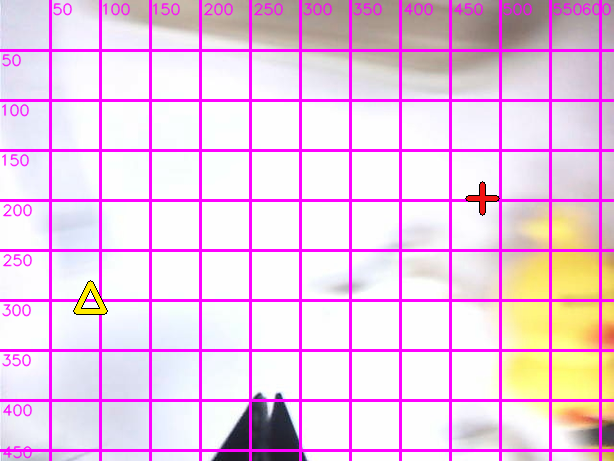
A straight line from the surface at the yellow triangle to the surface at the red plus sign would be 203 mm long.
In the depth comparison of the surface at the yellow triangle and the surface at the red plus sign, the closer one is the surface at the red plus sign.
